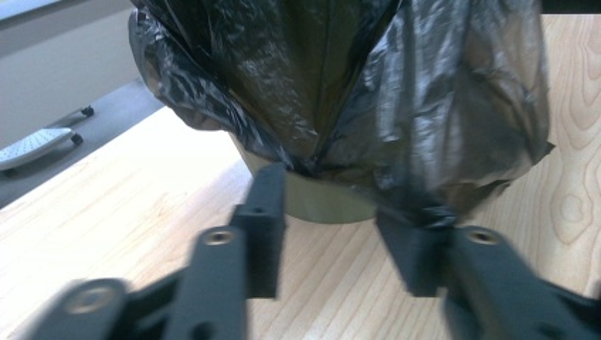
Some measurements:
Could you estimate how far the small round bin seen at (x=322, y=203) is from the camera? Roughly is fine.

22 cm

The spot at pixel (x=357, y=214): more than 46 cm from the lens or not?

no

What's the depth to the spot at pixel (x=374, y=309)? Roughly is fine.

18 cm

Which would the camera see as farther away: the spot at pixel (x=33, y=61) or the spot at pixel (x=109, y=233)?

the spot at pixel (x=33, y=61)

checking depth order, the spot at pixel (x=57, y=258) or the spot at pixel (x=115, y=33) nearer the camera?

the spot at pixel (x=57, y=258)

Need depth of the spot at pixel (x=522, y=241) from the camera. Roughly is fine.

20 cm

